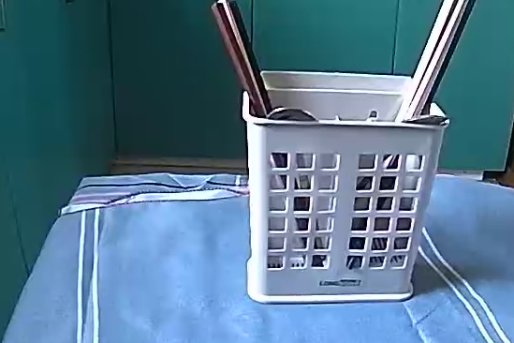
Suppose the arm on whichever side of the frame is closer handles the dish rack at (341, 188). Is that the left-side arm?
1. no
2. yes
Answer:
1. no
Rotate the picture 90 degrees clockwise: which edge, top or bottom, is the dish rack at (341, 188) now closer to?
1. bottom
2. top
Answer:
1. bottom
